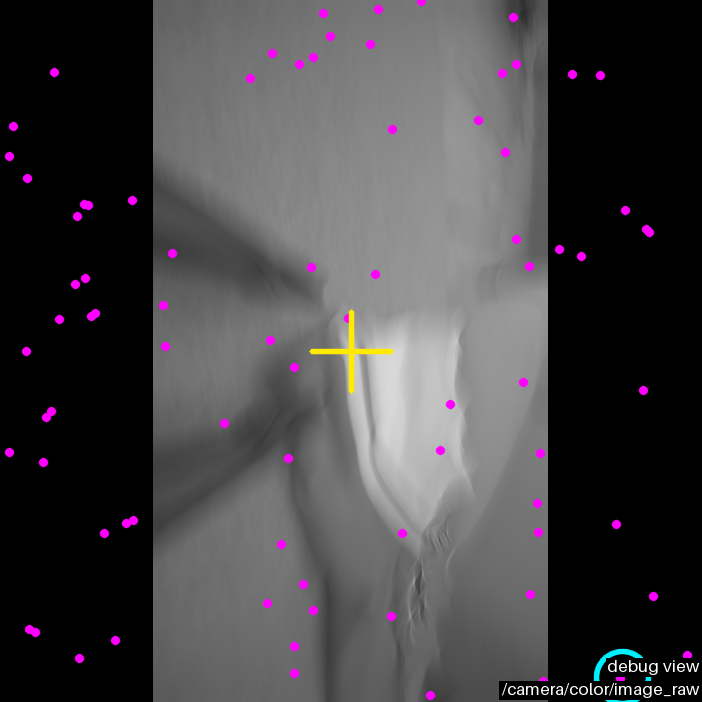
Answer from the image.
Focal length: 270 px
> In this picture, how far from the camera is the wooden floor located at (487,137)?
143.0 centimetres
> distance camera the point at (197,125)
7.8 centimetres
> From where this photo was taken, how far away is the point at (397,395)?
15.9 centimetres
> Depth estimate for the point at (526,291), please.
103.2 centimetres
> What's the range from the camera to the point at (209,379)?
8.9 centimetres
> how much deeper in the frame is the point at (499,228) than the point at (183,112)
169.3 centimetres
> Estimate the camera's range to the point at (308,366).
10.5 centimetres
